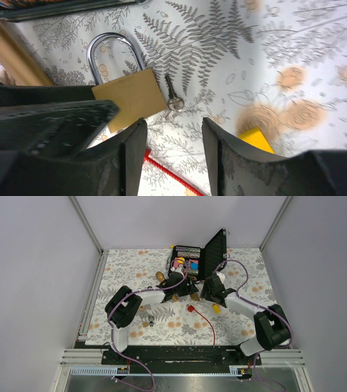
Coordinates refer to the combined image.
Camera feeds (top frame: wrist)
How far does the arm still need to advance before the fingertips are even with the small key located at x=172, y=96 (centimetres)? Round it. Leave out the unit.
5

